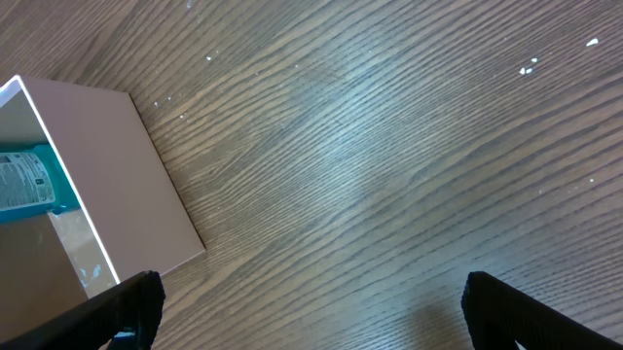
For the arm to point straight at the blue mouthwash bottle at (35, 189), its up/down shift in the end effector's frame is 0.07 meters down.
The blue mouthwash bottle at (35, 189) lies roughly 0.34 meters from the fingertips.
